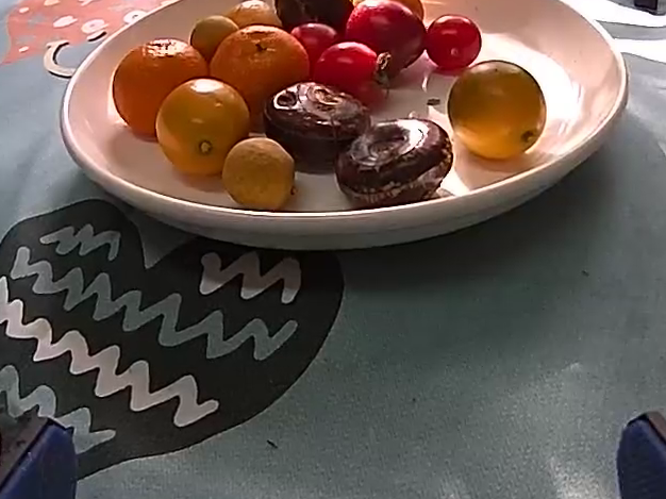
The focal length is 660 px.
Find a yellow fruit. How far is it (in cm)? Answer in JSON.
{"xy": [255, 168], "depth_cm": 23.1}
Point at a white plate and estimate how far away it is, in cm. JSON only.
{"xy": [533, 29], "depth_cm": 33.5}
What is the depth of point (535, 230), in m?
0.231
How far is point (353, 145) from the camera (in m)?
0.242
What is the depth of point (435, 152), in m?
0.226
